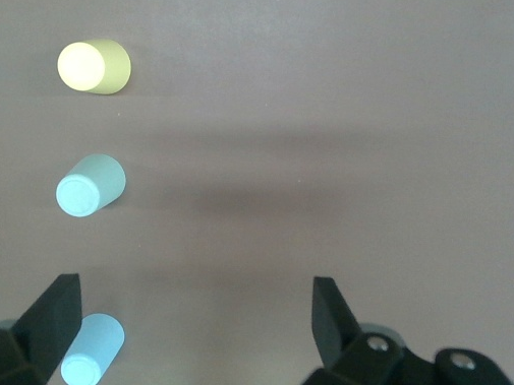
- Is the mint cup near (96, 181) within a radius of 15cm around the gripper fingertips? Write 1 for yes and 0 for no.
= 0
